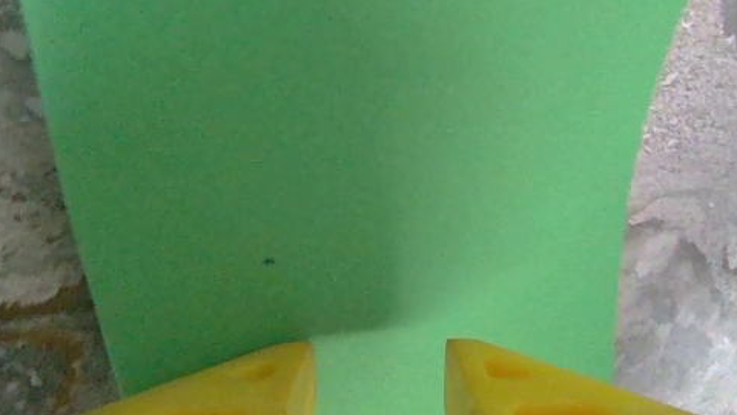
left/right distance from the fingertips to the thin bright green paper sheet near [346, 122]
Left 5 millimeters.
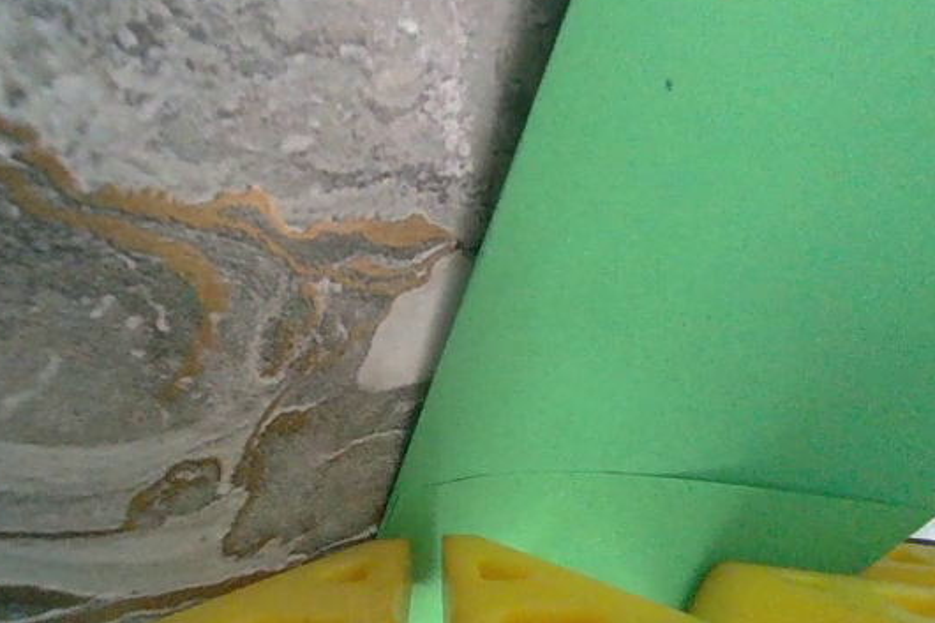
left/right distance from the fingertips to the thin bright green paper sheet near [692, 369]
Right 44 millimeters.
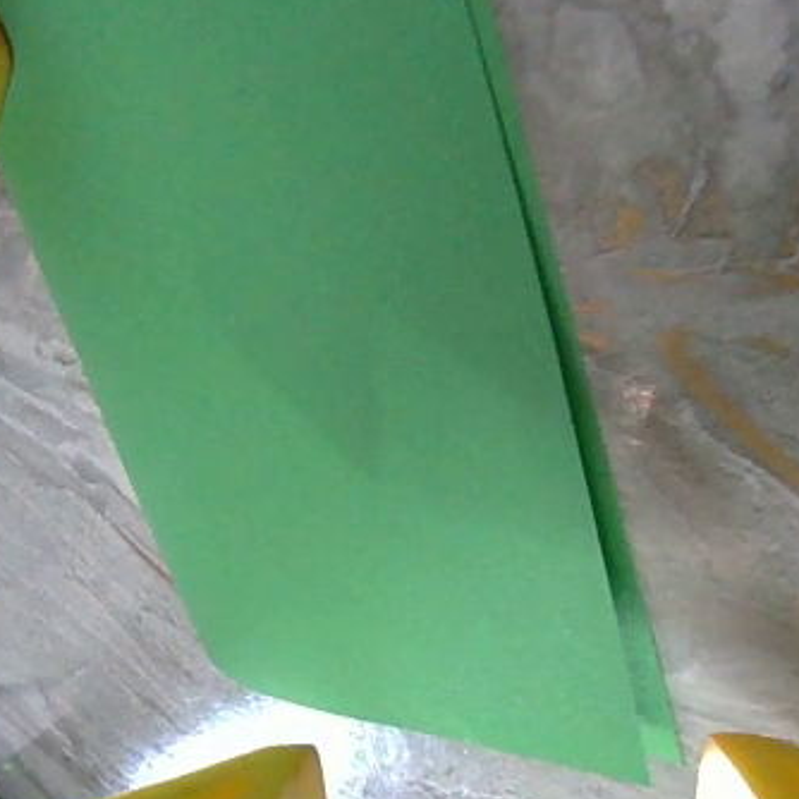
left/right distance from the fingertips to the thin bright green paper sheet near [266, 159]
Left 29 millimeters.
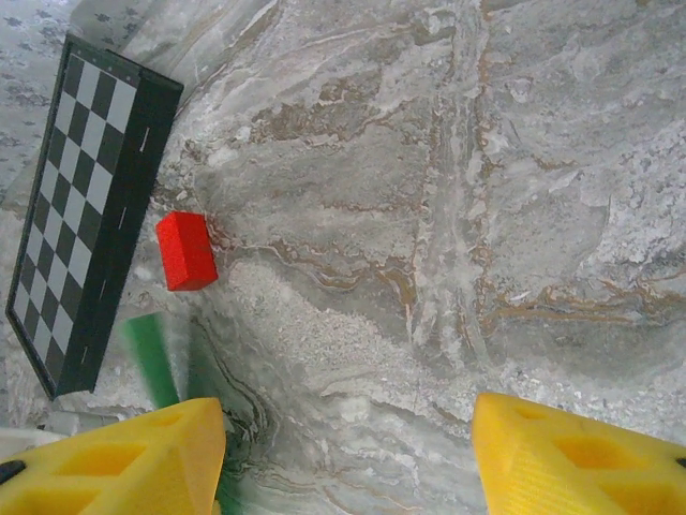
left/right distance from the fingertips to the small red block
Left 131 millimeters.
